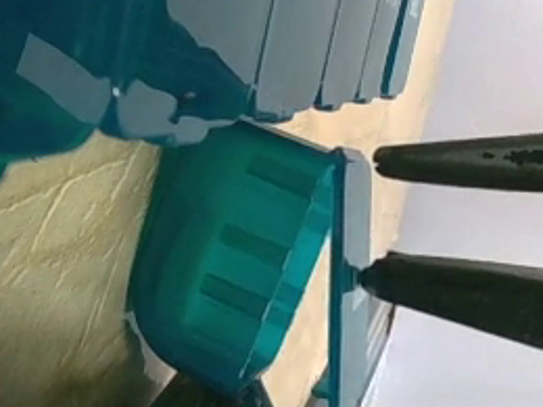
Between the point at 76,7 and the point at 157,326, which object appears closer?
the point at 76,7

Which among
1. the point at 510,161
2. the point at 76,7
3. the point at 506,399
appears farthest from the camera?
the point at 506,399

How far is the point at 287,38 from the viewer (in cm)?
8.0

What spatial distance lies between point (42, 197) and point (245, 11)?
3.6cm

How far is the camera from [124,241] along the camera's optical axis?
4.53 inches

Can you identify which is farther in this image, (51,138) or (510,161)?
(510,161)

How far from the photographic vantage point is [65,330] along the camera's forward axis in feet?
0.341

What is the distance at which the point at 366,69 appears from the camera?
0.131 meters

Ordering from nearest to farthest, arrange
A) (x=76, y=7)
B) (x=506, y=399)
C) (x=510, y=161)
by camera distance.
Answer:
(x=76, y=7) < (x=510, y=161) < (x=506, y=399)

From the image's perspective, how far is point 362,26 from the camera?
4.65 inches

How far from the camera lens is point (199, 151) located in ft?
0.385

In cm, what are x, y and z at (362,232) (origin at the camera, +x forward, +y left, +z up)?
(12.7, -1.4, -0.5)

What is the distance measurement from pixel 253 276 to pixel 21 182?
0.129ft

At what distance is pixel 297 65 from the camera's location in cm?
8.7

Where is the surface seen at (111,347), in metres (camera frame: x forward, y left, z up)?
(0.120, 0.024, -0.022)

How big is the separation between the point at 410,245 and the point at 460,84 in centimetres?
13.4

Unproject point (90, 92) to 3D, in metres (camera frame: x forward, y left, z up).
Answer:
(0.045, 0.010, 0.006)

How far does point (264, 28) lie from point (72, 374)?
59 mm

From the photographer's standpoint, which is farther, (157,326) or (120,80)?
(157,326)

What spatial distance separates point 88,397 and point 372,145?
0.793 ft

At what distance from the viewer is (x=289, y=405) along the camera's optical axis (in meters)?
0.305

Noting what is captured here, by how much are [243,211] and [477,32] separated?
0.525 metres

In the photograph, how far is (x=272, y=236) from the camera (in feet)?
0.373
